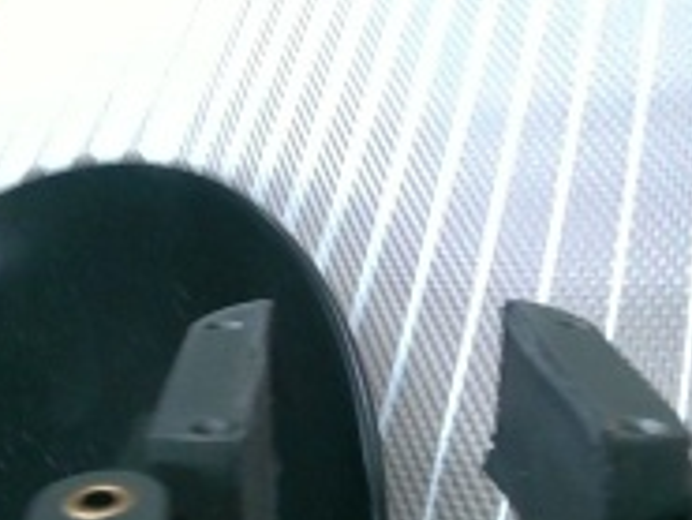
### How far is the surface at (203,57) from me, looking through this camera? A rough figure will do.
9 inches

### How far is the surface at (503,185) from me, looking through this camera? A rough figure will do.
6 inches

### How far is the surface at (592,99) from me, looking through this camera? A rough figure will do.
6 inches

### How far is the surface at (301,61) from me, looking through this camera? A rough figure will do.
8 inches

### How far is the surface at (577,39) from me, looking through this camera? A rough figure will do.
7 inches

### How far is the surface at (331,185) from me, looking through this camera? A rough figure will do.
7 inches

